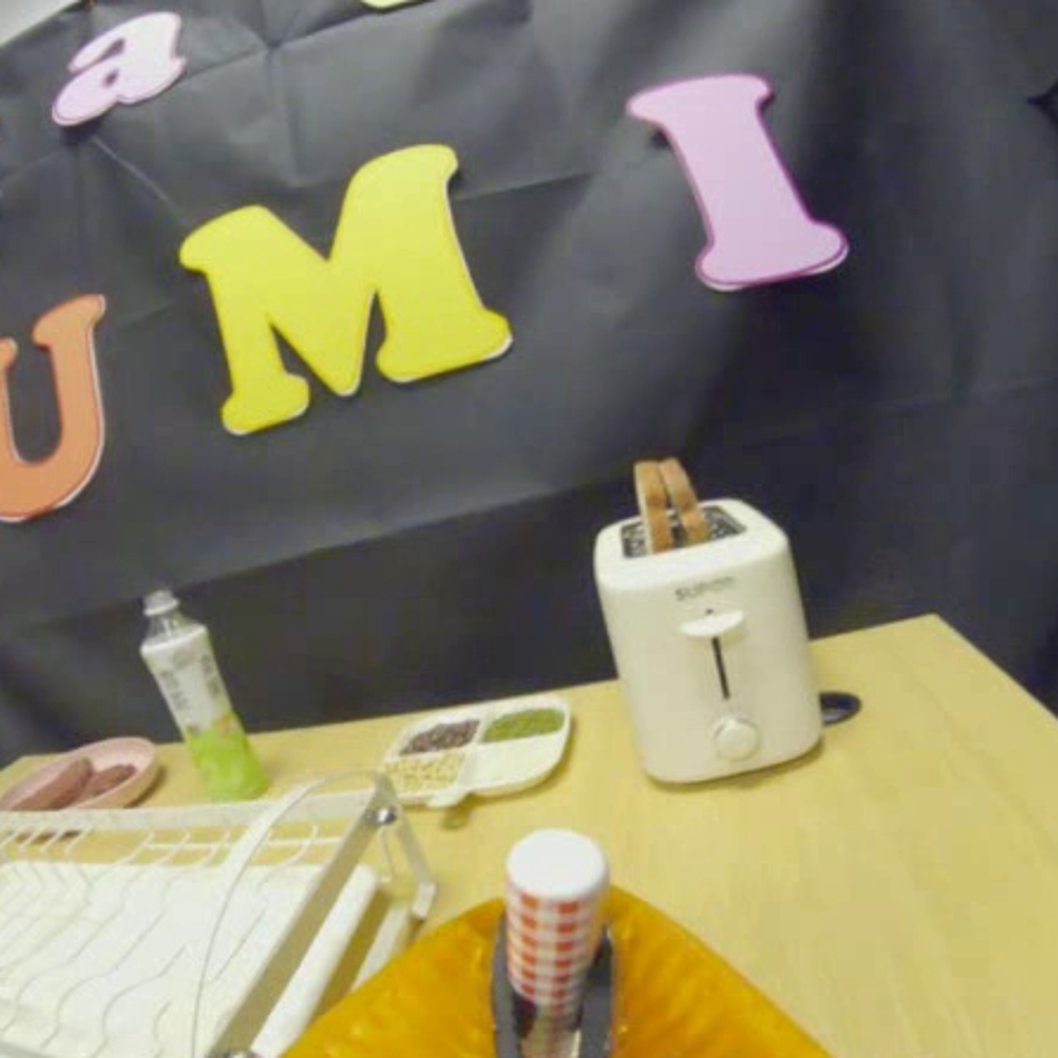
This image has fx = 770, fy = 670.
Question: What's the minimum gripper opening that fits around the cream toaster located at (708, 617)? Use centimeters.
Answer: 12.3

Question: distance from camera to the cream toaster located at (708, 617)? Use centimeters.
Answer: 46.2

